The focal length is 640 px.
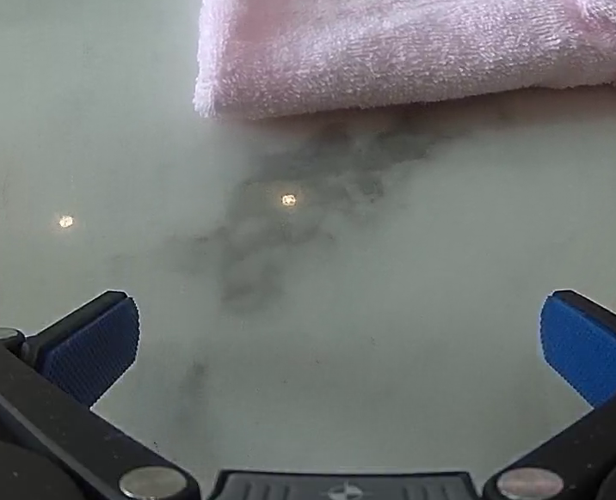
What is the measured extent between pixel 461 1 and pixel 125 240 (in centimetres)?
13.3

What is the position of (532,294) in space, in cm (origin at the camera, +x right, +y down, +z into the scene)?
(5.6, 1.2, 15.5)

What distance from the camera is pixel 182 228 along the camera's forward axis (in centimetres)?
16.5

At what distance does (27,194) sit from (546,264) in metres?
0.14

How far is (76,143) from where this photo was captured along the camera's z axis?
0.18 meters

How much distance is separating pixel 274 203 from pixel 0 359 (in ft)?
0.31

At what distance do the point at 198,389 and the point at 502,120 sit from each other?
12.2 centimetres

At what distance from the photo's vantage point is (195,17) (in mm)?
217

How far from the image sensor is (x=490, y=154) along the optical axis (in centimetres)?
18.0

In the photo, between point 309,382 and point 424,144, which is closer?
point 309,382

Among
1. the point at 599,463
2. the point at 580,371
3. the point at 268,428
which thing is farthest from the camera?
the point at 268,428

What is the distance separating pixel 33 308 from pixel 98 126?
6.4 cm

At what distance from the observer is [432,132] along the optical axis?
186 mm

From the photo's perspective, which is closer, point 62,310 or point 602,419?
point 602,419

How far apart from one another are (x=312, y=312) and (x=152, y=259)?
0.04 m

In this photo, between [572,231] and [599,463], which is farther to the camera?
[572,231]

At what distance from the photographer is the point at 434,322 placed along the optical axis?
0.496 ft

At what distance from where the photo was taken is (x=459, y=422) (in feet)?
0.45

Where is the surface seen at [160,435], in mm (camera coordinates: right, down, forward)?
(-33, 42, 136)

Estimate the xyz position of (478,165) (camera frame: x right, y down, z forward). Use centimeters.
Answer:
(4.9, -2.4, 17.8)

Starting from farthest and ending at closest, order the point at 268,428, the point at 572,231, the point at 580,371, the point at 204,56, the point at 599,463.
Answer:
the point at 204,56
the point at 572,231
the point at 268,428
the point at 580,371
the point at 599,463

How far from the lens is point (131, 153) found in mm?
180

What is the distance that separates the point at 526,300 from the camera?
0.15m
